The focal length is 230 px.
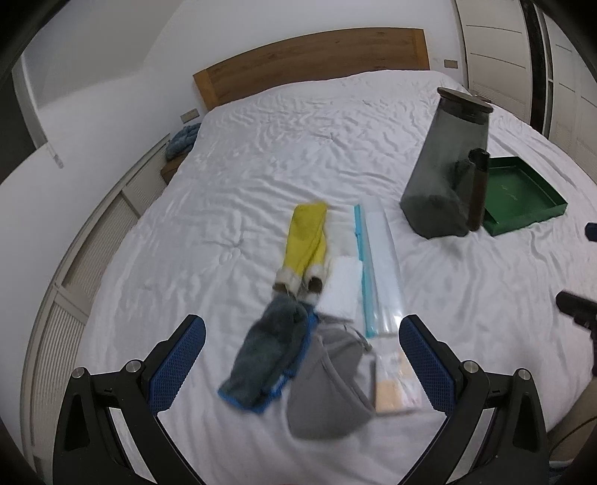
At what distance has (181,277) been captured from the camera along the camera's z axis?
42.7 cm

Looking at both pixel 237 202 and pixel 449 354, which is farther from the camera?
pixel 237 202

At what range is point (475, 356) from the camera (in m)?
0.198

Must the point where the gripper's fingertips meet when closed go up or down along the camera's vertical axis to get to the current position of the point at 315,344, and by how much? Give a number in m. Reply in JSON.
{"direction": "down", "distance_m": 0.064}

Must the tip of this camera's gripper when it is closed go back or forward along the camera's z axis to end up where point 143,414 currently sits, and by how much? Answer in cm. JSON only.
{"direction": "back", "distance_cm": 8.8}

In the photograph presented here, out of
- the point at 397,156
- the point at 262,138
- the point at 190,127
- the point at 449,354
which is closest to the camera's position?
the point at 449,354

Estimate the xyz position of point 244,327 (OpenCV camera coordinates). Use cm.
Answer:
(-7.9, 11.0, 32.9)

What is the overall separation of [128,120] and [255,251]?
149.0 centimetres

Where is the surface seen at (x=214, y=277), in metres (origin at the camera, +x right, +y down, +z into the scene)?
(-0.152, 0.043, 0.406)

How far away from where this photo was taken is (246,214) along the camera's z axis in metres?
0.492

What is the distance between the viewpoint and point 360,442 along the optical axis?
0.195 meters

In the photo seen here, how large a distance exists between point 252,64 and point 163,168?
974mm

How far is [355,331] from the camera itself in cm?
25.8

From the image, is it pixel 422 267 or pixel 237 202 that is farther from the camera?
pixel 237 202

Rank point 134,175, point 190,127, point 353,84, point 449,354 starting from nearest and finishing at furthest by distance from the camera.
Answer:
point 449,354
point 353,84
point 134,175
point 190,127

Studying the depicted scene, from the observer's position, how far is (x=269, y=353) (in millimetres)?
271

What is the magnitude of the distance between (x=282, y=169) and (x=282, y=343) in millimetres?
443

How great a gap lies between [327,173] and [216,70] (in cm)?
142.7

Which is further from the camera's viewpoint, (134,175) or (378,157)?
(134,175)

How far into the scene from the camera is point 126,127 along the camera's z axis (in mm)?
1015

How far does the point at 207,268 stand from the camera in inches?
16.71

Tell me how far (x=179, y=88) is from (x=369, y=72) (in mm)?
1330

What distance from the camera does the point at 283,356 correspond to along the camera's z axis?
0.268 meters

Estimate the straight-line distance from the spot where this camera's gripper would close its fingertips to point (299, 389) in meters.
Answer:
0.147

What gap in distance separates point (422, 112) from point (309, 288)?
83.0 centimetres

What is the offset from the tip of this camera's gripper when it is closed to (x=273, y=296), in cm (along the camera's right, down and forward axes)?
(-3.6, 2.7, 20.9)

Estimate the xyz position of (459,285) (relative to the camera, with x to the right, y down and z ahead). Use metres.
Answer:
(0.218, 0.041, 0.253)
